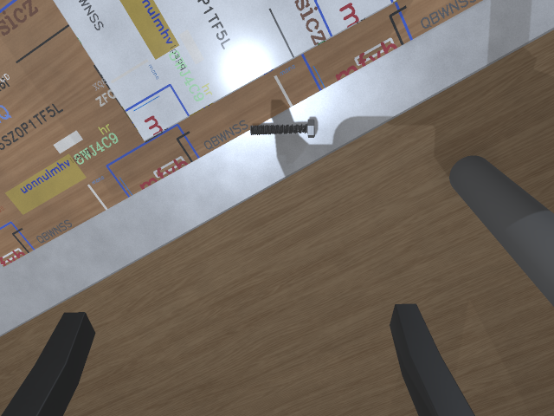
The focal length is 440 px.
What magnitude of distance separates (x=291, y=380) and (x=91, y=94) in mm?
1071

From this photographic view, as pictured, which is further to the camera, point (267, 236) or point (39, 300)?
point (267, 236)

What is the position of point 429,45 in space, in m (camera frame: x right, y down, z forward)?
(0.109, -0.116, 0.316)

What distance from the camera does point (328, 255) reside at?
1.074 meters

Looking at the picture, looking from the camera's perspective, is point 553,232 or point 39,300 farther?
point 553,232

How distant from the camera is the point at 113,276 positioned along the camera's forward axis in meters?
1.142

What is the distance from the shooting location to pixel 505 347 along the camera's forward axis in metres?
1.142

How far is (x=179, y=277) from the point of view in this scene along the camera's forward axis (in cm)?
112.9

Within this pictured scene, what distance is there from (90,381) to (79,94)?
1.183m

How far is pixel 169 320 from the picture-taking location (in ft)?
3.885

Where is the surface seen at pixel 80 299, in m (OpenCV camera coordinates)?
(-0.522, 0.243, 1.178)

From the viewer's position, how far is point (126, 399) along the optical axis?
130.8cm

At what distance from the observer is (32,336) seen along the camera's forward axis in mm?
1240

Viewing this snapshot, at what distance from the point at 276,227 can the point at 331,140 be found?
0.715 m

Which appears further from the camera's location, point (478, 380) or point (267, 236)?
point (478, 380)

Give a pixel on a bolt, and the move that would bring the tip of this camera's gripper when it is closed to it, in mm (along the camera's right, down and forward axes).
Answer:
(285,129), offset (16, -91, 212)

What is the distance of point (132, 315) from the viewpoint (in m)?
1.187

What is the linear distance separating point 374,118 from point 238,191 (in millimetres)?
124
